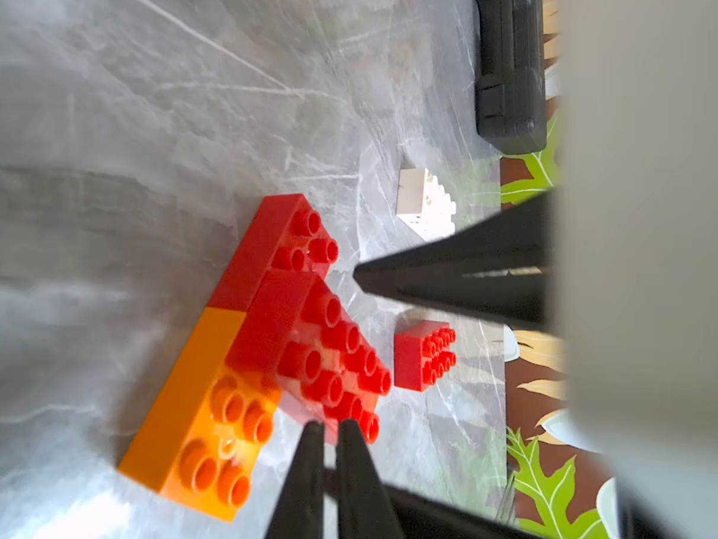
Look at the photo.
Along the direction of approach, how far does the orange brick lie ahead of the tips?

1.1 centimetres

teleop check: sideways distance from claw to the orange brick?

3.4 centimetres to the left

